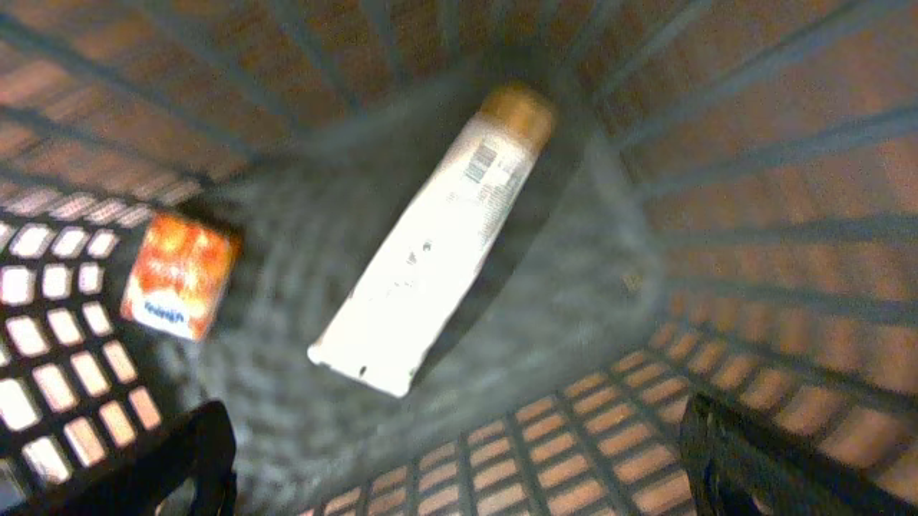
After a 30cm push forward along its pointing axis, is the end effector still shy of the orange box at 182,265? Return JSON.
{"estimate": false}
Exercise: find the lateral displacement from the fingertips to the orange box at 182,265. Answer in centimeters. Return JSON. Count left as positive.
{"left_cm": 18.0}
